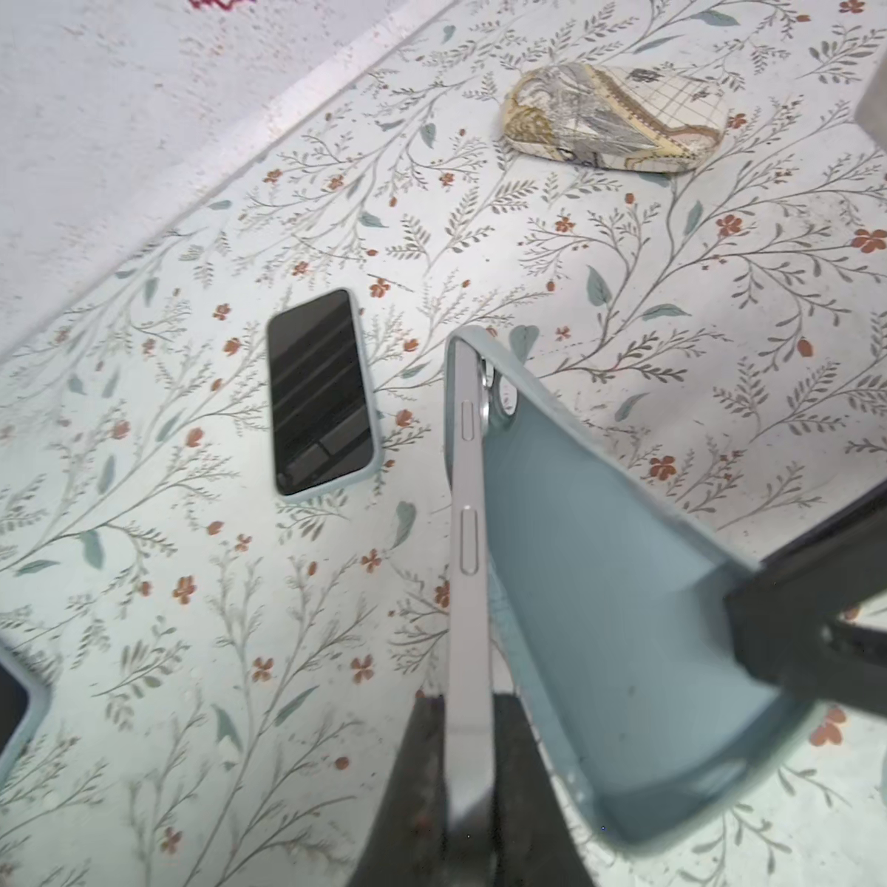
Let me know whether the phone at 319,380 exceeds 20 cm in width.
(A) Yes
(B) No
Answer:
B
